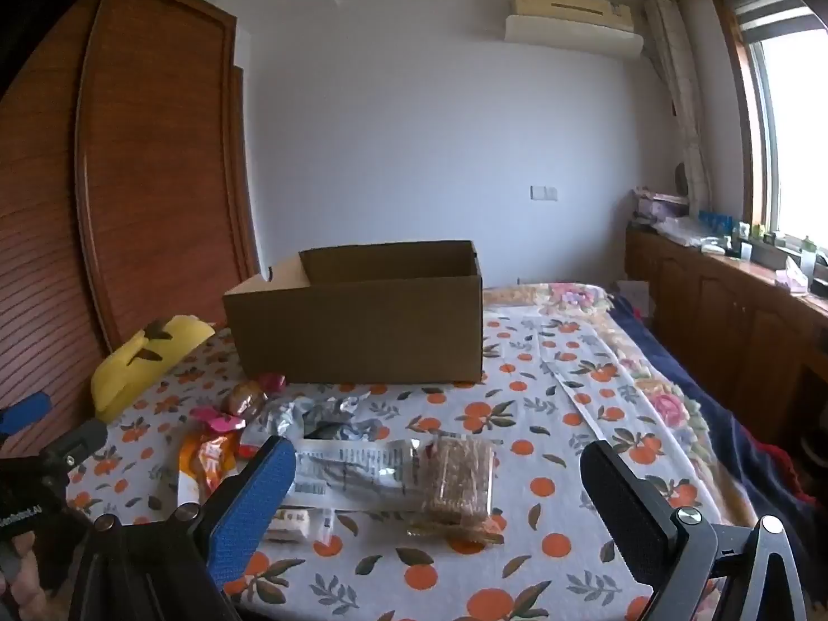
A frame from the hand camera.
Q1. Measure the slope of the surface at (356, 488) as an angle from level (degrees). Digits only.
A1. 44

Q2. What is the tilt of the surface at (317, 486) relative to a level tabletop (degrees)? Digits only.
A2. 25

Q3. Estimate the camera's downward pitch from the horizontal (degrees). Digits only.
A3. 20

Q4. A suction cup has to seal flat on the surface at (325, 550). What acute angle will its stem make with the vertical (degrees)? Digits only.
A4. 0

